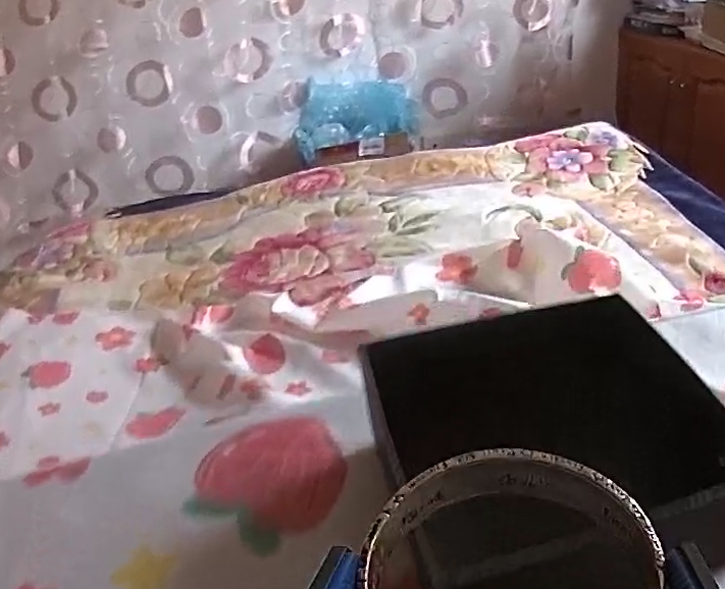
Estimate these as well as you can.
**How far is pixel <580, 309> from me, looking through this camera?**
~27.8 centimetres

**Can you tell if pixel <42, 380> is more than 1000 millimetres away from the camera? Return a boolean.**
false

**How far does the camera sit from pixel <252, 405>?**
~67.5 centimetres

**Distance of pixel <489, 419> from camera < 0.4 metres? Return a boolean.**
true

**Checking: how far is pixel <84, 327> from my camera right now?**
~96.3 centimetres

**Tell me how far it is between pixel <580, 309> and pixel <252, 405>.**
~46.8 centimetres

